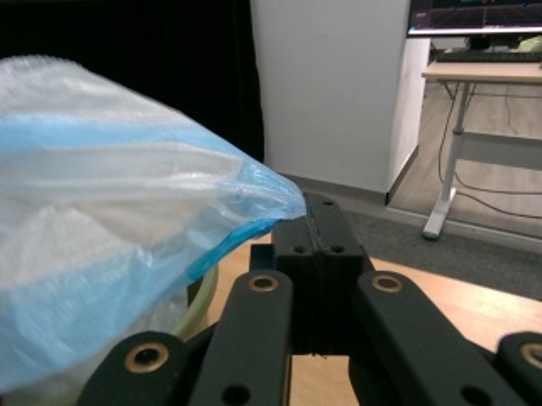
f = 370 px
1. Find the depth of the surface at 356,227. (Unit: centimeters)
I'd say 177.9 cm.
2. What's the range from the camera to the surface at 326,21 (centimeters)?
Maybe 166.2 cm.
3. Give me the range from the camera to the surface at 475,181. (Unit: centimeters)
Around 209.9 cm.
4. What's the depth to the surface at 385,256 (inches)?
Close to 61.8 in.
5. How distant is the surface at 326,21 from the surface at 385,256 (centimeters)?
It comes to 108.4 cm.
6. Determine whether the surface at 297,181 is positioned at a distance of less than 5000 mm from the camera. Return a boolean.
True
